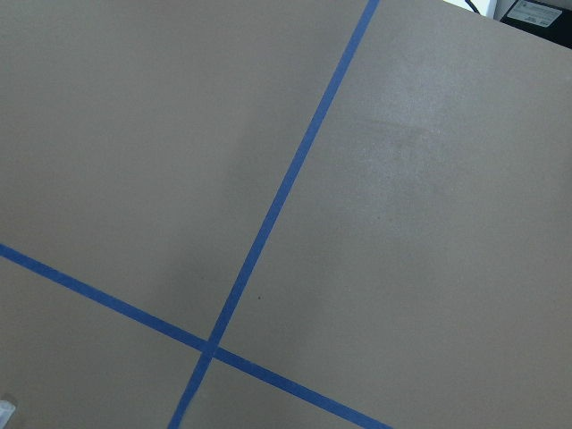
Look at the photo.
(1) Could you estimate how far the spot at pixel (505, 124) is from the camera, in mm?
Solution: 396 millimeters
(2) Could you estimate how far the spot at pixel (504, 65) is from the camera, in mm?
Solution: 407 millimeters
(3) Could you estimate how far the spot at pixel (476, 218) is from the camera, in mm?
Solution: 380 millimeters
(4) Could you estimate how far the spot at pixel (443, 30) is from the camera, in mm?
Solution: 414 millimeters
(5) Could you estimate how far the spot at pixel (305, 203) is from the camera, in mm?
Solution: 383 millimeters
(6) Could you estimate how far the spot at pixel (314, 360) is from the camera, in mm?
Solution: 358 millimeters
